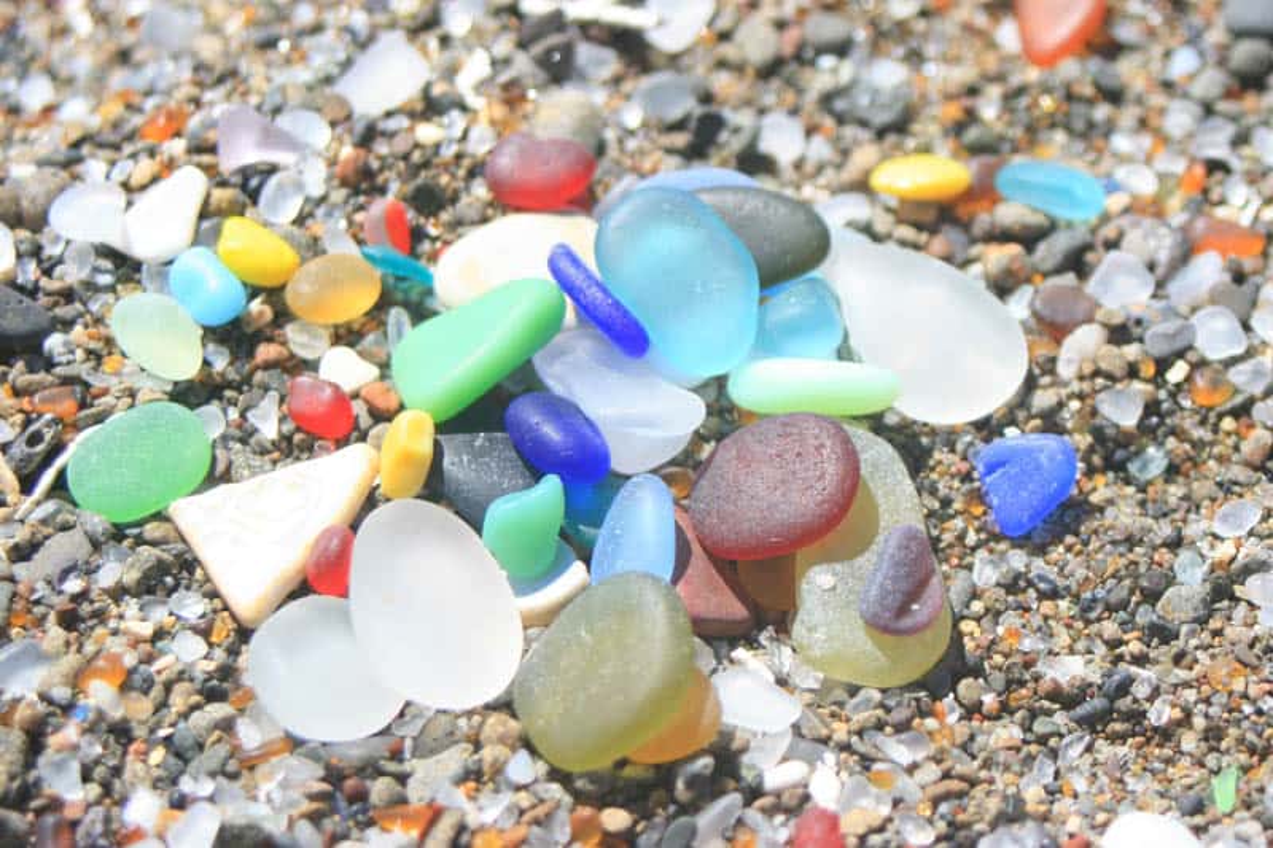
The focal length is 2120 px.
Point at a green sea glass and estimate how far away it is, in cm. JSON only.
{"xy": [607, 672], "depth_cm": 22.8}
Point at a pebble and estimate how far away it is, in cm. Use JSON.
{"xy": [928, 330], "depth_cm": 26.3}
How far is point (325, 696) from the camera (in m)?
0.23
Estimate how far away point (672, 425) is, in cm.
24.9
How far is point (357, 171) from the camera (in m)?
0.28
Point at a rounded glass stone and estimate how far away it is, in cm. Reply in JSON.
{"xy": [432, 606], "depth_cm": 23.6}
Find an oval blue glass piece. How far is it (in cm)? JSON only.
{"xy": [681, 280], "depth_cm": 25.4}
